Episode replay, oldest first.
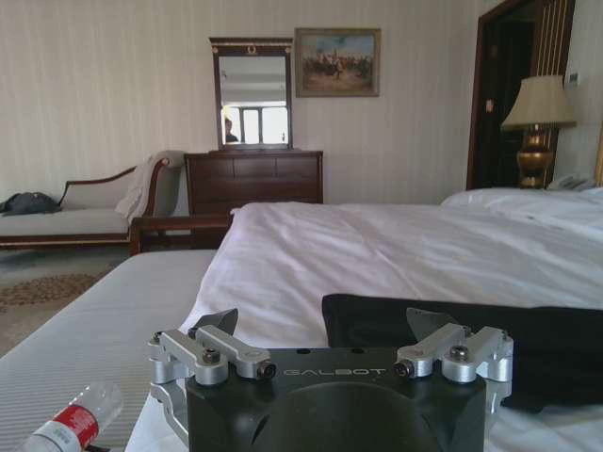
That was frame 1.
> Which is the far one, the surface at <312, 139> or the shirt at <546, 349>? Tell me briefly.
Looks like the surface at <312, 139>.
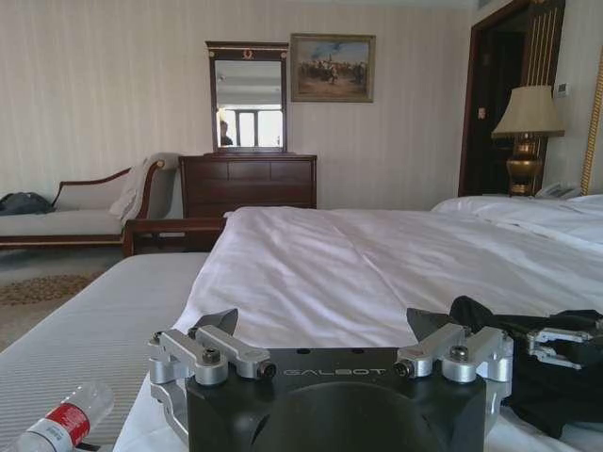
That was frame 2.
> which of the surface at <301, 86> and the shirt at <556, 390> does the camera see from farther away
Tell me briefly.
It's the surface at <301, 86>.
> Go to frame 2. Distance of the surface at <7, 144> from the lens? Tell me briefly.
About 3.36 metres from the camera.
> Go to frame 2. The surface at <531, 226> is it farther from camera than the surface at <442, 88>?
no
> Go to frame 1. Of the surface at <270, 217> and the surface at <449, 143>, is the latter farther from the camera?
yes
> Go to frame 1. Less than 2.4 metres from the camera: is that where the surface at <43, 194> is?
no
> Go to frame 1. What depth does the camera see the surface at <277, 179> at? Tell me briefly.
That's 3.20 metres.
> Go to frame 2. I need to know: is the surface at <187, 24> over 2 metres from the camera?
yes
